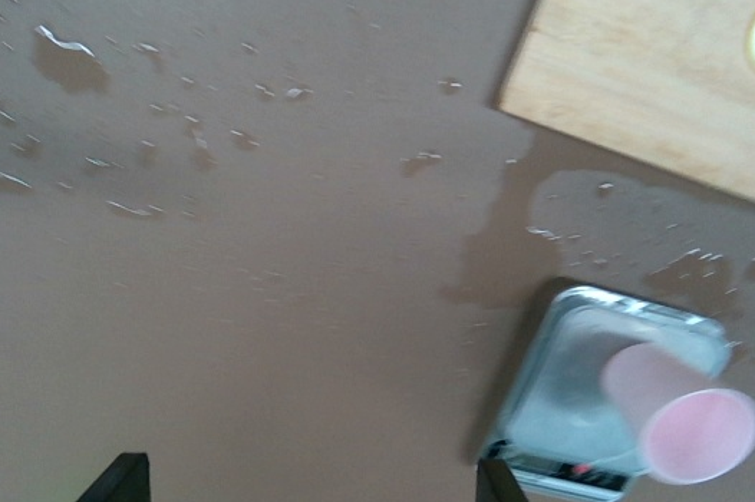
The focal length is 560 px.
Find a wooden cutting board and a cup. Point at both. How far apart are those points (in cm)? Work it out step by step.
Wooden cutting board: pixel (633, 63), depth: about 37.1 cm
Cup: pixel (696, 426), depth: about 36.1 cm
Gap in the image plane: about 24.4 cm
Depth gap = 37.1 - 36.1 = 1.0 cm
Distance = sqrt(gap in the image plane^2 + depth gap^2) = sqrt(24.4^2 + 1.0^2) = 24.4 cm
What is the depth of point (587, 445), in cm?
47.3
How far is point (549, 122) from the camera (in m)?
0.39
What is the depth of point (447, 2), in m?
0.37
